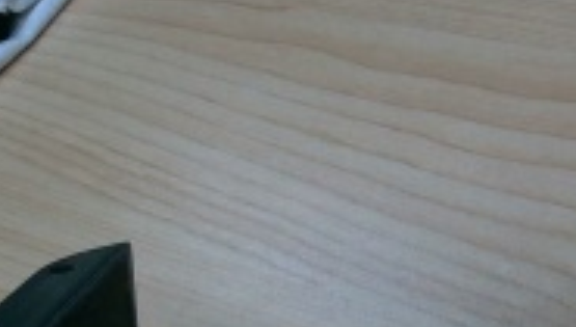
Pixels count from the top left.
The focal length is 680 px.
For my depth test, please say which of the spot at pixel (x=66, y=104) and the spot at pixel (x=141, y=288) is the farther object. Comparing how far the spot at pixel (x=66, y=104) and the spot at pixel (x=141, y=288) are from the camera, the farther is the spot at pixel (x=66, y=104).
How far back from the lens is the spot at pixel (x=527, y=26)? The depth of the spot at pixel (x=527, y=26) is 183 mm.
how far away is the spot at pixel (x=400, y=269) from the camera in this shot From the viewpoint of this photo, the spot at pixel (x=400, y=269) is 140 mm away.
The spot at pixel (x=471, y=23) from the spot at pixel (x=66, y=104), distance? As the crow flies, the spot at pixel (x=471, y=23) to the spot at pixel (x=66, y=104) is 121 mm.
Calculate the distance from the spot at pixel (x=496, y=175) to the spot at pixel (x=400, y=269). The vector from the spot at pixel (x=496, y=175) to the spot at pixel (x=400, y=269) has a length of 32 mm.
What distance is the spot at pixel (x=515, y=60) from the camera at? The spot at pixel (x=515, y=60) lies at roughly 175 mm from the camera.
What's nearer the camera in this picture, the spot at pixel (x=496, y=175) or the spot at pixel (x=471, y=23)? Of the spot at pixel (x=496, y=175) and the spot at pixel (x=471, y=23), the lower depth value goes to the spot at pixel (x=496, y=175).
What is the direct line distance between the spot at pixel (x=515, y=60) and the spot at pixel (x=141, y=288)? Measured in 3D, the distance from the spot at pixel (x=515, y=60) to the spot at pixel (x=141, y=288) is 109 mm.
